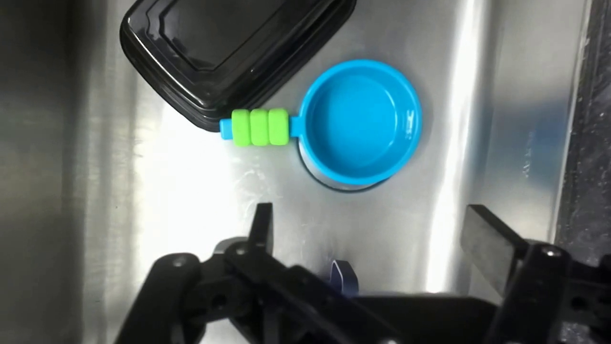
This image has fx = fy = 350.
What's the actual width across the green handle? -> 0.033 meters
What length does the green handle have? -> 0.064 meters
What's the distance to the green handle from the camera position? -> 0.322 meters
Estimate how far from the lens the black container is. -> 0.300 meters
